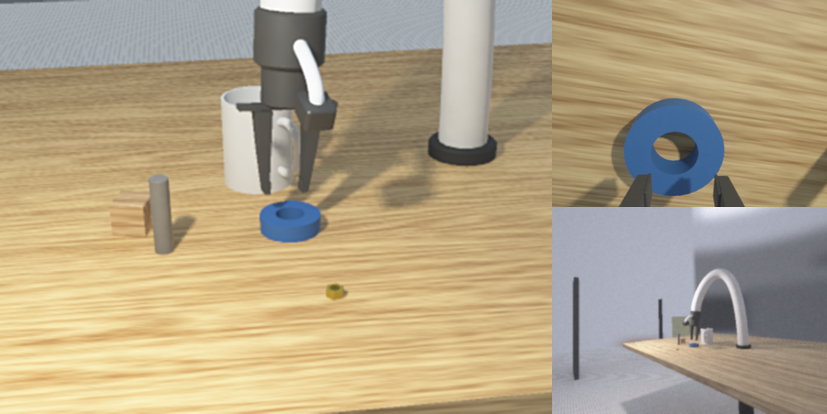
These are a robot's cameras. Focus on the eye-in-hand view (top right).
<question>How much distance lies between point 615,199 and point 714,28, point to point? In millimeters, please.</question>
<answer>150 mm</answer>
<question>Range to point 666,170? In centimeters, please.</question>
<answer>14.9 cm</answer>
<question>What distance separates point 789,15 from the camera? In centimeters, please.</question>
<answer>14.4 cm</answer>
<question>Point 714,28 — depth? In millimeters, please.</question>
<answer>142 mm</answer>
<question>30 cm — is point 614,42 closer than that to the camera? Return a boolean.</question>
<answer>true</answer>
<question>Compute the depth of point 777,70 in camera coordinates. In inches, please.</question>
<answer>6.0 in</answer>
